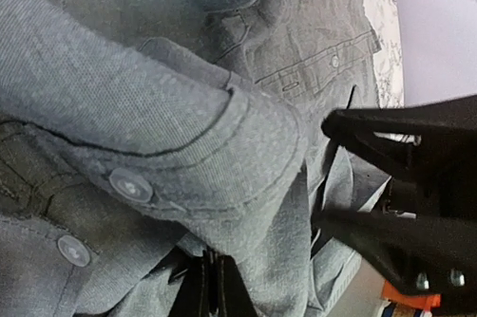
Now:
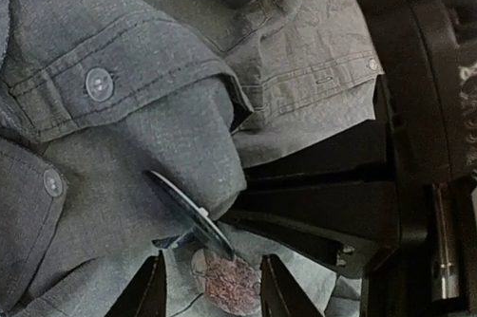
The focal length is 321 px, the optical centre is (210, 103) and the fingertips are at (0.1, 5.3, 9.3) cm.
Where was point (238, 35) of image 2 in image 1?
[214, 49]
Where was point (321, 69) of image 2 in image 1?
[288, 74]
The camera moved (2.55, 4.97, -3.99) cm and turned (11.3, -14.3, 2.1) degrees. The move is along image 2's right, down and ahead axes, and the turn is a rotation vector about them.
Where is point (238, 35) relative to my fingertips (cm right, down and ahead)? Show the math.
Same point in image 1: (214, 49)
Lens distortion: small
With the camera's turn undone = (214, 49) rotated by (-11.3, 14.3, -2.1) degrees = (295, 111)
Parallax in y = 111 - 35 = 76 px
Pixels from centre = 111 - 103 = 8 px
Depth = (focal length × move down - pixels from centre × move ahead) / parallax = (321 × 4.97 - 8 × (-3.99)) / 76 = (1595.37 - (-31.92)) / 76 = 1627.29 / 76 = 21.4 cm
Right of the camera = (x - centre x) × depth / focal length = (238 - 210) × 21.4 / 321 = 1.9 cm
Down from the camera = (y - centre y) × depth / focal length = (35 - 103) × 21.4 / 321 = -4.5 cm
Offset = (right, down, depth) - fingertips = (1.9, -4.5, 21.4) - (0.1, 5.3, 9.3) = (1.8, -9.8, 12.1) cm
Would the fingertips close on that exact spot? no
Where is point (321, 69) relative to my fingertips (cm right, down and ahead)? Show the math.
Same point in image 1: (288, 74)
Lens distortion: small
With the camera's turn undone = (288, 74) rotated by (-11.3, 14.3, -2.1) degrees = (381, 133)
Parallax in y = 133 - 69 = 64 px
Pixels from centre = 133 - 103 = 30 px
Depth = (focal length × move down - pixels from centre × move ahead) / parallax = (321 × 4.97 - 30 × (-3.99)) / 64 = (1595.37 - (-119.7)) / 64 = 1715.07 / 64 = 26.8 cm
Right of the camera ≈ 9.7 cm
Down from the camera ≈ -2.9 cm
Offset = (right, down, depth) - fingertips = (9.7, -2.9, 26.8) - (0.1, 5.3, 9.3) = (9.6, -8.2, 17.5) cm
Would the fingertips close on that exact spot? no
